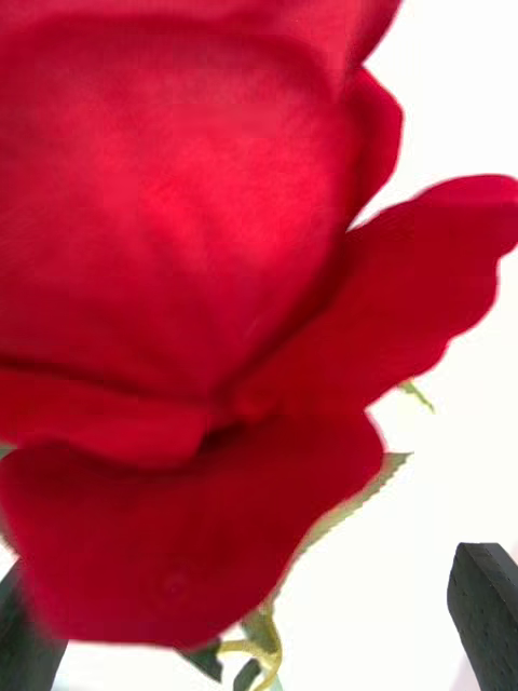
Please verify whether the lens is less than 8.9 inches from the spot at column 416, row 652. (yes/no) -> Yes.
